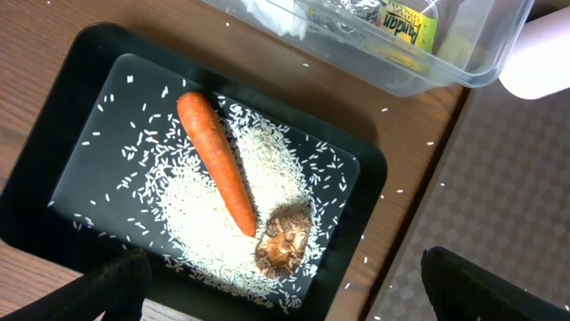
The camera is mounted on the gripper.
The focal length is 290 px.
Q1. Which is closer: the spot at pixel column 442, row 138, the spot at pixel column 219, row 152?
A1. When the spot at pixel column 442, row 138 and the spot at pixel column 219, row 152 are compared by distance to the camera, the closer is the spot at pixel column 219, row 152.

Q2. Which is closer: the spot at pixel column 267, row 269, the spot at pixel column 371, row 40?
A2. When the spot at pixel column 267, row 269 and the spot at pixel column 371, row 40 are compared by distance to the camera, the closer is the spot at pixel column 371, row 40.

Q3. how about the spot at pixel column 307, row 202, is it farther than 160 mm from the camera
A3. yes

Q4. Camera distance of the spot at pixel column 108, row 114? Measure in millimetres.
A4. The camera is separated from the spot at pixel column 108, row 114 by 257 mm.

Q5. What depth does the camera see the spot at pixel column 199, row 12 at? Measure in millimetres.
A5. The spot at pixel column 199, row 12 lies at roughly 268 mm from the camera.

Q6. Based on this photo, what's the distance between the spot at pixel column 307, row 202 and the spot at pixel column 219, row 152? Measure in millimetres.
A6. From the spot at pixel column 307, row 202 to the spot at pixel column 219, row 152 it is 94 mm.

